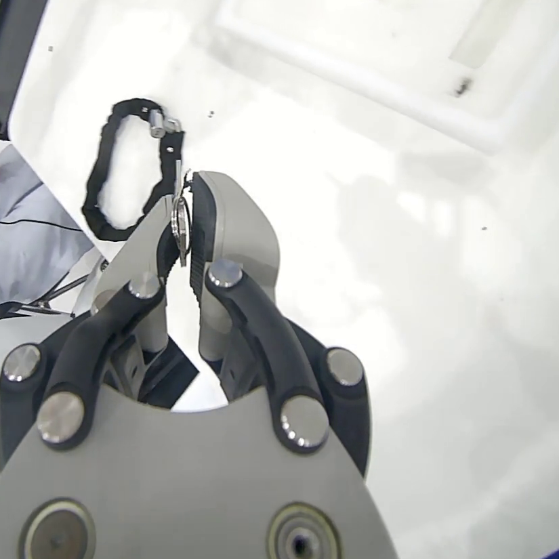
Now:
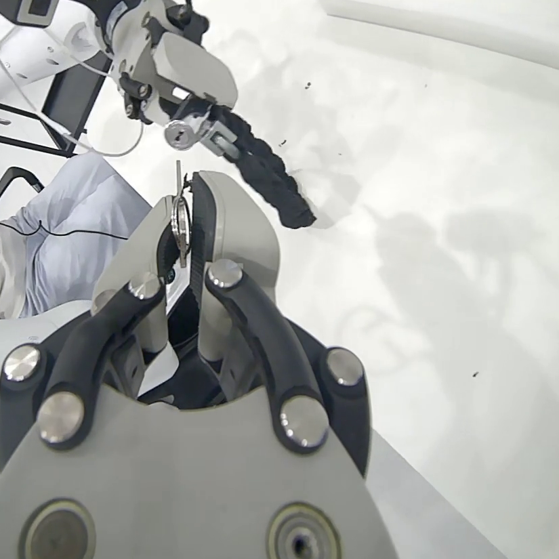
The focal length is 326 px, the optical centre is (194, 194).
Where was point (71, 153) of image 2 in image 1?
[6, 136]
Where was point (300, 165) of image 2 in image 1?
hidden
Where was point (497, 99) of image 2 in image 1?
[378, 154]
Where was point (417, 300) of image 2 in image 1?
hidden
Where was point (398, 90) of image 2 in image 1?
[292, 131]
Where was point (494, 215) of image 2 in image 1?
[364, 267]
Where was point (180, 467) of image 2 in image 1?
on the gripper
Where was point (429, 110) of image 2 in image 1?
[318, 157]
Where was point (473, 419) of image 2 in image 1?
hidden
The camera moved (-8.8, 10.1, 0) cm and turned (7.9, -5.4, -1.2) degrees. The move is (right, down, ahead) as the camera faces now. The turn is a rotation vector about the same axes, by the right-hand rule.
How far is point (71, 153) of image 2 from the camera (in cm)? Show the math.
Match in image 1: (6, 136)
Lens distortion: small
With the camera's turn undone = (6, 136) rotated by (-7.9, 5.4, 1.2) degrees = (48, 180)
Parallax in y = 180 - 153 = 27 px
Pixels from centre = 180 - 194 = -14 px
Depth = (focal length * move down - pixels from centre * move ahead) / parallax = (326 * 10.1 - (-14) * 0) / 27 = (3292.6 - 0) / 27 = 3292.6 / 27 = 121.9 cm
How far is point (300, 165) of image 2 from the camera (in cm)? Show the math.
Match in image 1: hidden, so can't triangulate
Depth: about 42.6 cm
